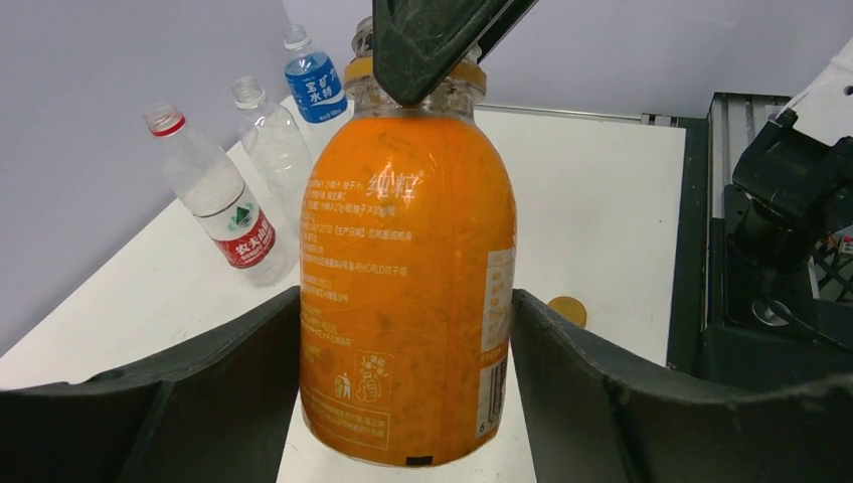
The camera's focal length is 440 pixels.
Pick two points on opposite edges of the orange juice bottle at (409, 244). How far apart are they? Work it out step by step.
Real span ≈ 5.6 cm
Edges: (302, 239), (514, 249)
Span in pixels = √((514 - 302)² + (249 - 239)²) = 212 px
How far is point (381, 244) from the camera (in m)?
0.102
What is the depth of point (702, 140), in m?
0.595
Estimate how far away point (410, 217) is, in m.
0.101
